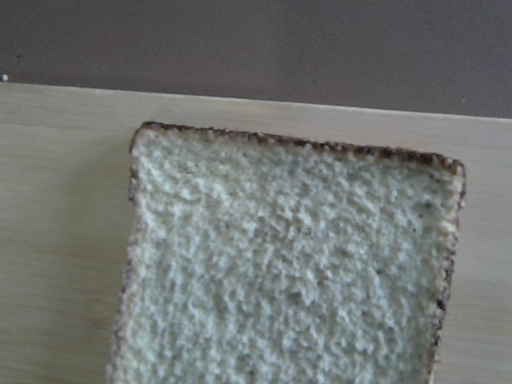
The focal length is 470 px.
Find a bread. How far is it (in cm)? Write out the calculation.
Position in the image: (288, 275)
Endpoints: (128, 262), (448, 297)
Size in the image = √((448 − 128)² + (297 − 262)²) = 322 px
Physical size ≈ 10.7 cm
Distance = focal length × physical size ÷ size in the image = 470 × 10.7 ÷ 322 = 15.6 cm
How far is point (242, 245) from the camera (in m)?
0.157
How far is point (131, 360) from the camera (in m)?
0.156
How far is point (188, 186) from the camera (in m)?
0.159
